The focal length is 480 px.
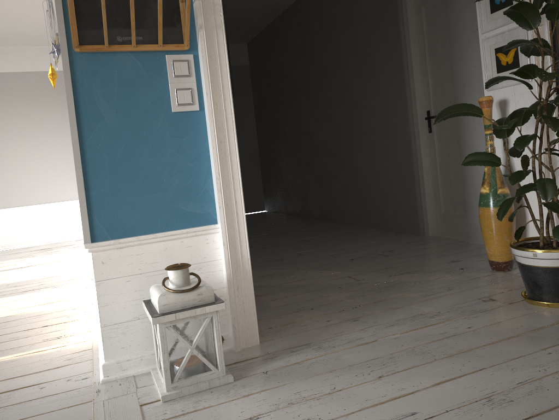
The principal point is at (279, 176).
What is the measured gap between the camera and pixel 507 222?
3.02 meters

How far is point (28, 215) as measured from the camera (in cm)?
732

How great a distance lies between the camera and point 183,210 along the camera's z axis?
2.20 metres

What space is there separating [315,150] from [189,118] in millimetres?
4392

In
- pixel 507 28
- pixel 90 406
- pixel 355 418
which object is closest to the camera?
pixel 355 418

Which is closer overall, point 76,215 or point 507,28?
point 507,28

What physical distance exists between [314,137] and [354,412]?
16.7ft

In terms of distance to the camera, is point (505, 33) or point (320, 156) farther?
point (320, 156)

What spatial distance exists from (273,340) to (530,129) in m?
2.07

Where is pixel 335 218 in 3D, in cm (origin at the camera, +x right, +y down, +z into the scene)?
(72, 53, 619)

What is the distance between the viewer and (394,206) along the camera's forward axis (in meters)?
4.94

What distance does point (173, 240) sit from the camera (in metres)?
2.18

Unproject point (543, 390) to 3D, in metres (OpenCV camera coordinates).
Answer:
(0.88, 0.71, 1.61)

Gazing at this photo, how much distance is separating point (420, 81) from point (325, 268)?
6.66 feet

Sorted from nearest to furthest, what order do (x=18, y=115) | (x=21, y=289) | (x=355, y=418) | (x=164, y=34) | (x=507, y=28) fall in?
(x=355, y=418) < (x=164, y=34) < (x=507, y=28) < (x=21, y=289) < (x=18, y=115)

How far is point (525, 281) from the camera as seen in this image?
8.06 feet

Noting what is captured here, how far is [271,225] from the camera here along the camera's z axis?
6.61 meters

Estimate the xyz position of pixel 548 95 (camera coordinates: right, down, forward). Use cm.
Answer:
(134, -40, 241)

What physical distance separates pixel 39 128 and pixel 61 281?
390 cm

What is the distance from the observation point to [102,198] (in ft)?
6.82

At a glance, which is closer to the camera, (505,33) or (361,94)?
(505,33)

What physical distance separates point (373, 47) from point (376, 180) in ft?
4.56

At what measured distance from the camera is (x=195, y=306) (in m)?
1.89
